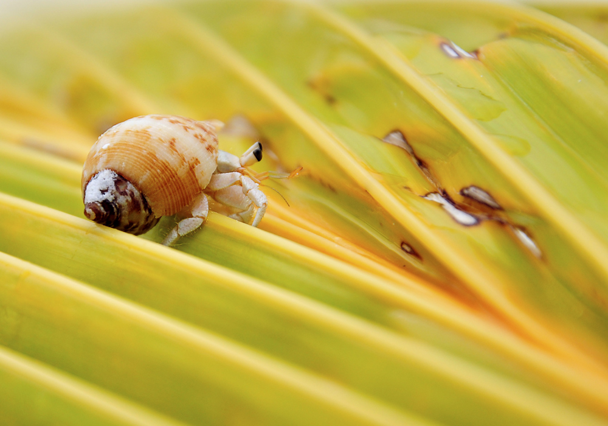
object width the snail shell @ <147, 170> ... 1.4 cm
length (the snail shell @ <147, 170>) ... 2.0 cm
